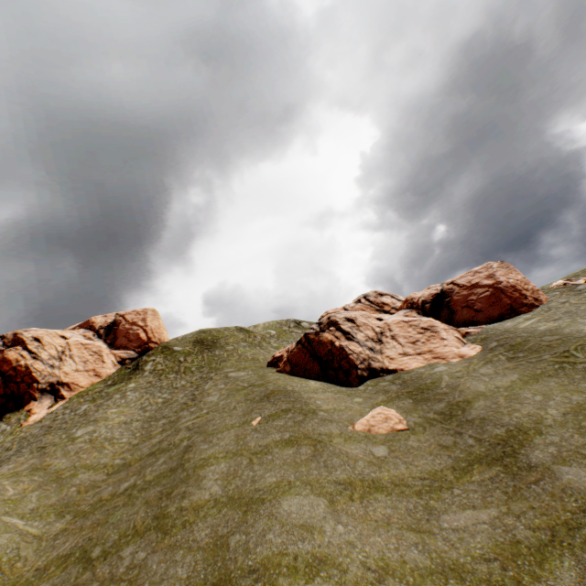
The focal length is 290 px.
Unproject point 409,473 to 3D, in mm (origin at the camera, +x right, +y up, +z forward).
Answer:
(4576, -7088, 11484)

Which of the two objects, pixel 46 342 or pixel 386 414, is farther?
pixel 46 342

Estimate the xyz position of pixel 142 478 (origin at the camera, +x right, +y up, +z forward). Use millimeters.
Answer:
(-7896, -9720, 15359)

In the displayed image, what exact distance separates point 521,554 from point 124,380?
38.5m

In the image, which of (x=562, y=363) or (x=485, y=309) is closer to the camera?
(x=562, y=363)

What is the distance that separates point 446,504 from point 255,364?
80.1 feet

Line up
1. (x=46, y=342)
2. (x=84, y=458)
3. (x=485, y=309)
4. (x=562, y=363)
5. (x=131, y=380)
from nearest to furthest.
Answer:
(x=562, y=363)
(x=84, y=458)
(x=485, y=309)
(x=131, y=380)
(x=46, y=342)

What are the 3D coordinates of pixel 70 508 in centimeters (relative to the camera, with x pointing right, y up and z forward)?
(-1125, -1088, 1479)

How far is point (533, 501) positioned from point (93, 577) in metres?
14.4

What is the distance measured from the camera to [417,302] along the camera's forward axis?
2953 centimetres

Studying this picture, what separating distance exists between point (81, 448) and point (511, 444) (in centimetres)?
2546

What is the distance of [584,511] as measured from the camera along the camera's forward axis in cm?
789

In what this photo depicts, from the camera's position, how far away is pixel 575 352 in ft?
48.0

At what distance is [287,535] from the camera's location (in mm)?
9078

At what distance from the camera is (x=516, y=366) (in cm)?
1603

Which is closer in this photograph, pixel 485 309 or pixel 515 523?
pixel 515 523

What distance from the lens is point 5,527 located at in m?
13.3

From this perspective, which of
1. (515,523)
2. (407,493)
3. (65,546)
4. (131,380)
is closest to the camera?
(515,523)

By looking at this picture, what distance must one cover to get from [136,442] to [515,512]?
22.0 m

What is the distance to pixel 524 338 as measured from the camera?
18.4 m

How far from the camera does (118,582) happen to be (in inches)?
371

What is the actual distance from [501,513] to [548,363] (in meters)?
9.59

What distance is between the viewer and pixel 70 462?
18875mm
